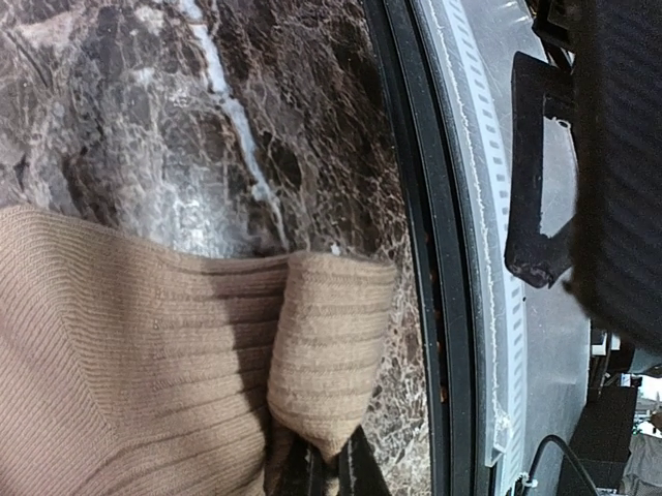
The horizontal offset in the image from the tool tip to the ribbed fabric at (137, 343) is 4.5 cm to the left.
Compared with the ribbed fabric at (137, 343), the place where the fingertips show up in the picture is lower.
